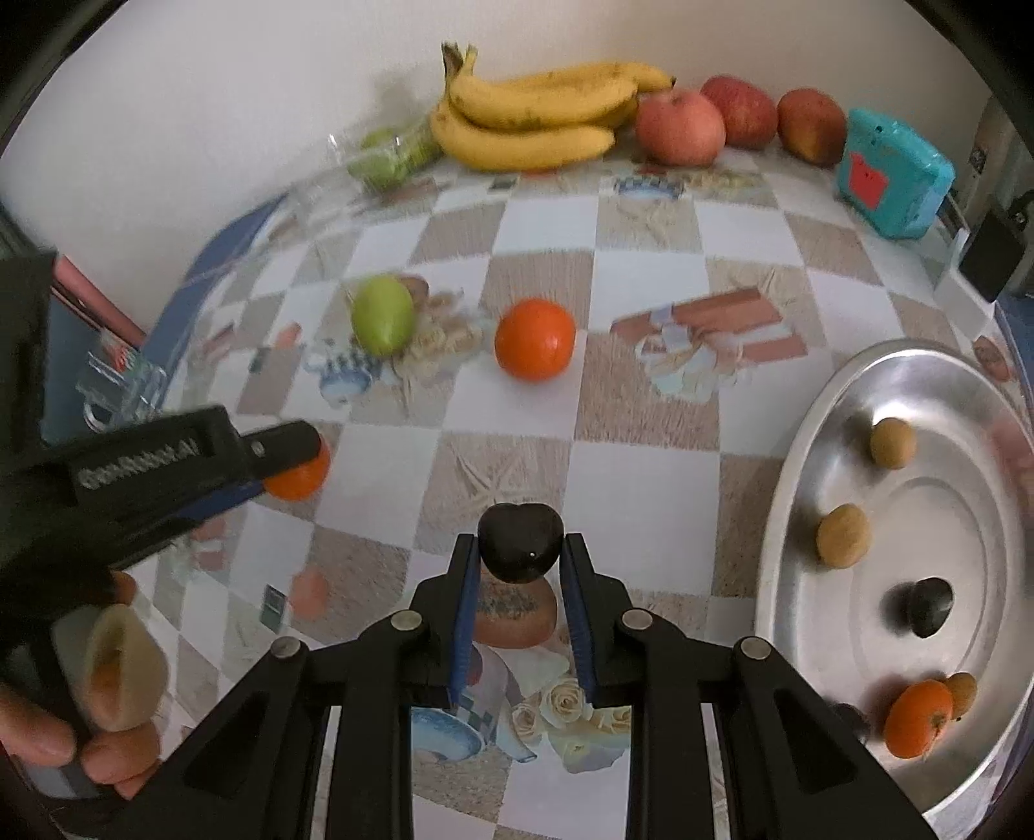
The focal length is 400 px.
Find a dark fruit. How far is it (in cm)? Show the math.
Location: (521, 541)
Edge pixels: (520, 504), (520, 584)
Size in pixels = 584 − 504 = 80 px
True size ≈ 2.5 cm
Depth = focal length × true size / size in pixels = 400 × 2.5 / 80 = 12.5 cm
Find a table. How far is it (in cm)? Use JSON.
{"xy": [647, 420], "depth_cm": 17.1}
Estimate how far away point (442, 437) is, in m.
0.20
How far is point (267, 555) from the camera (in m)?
0.20
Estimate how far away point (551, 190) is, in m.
0.25
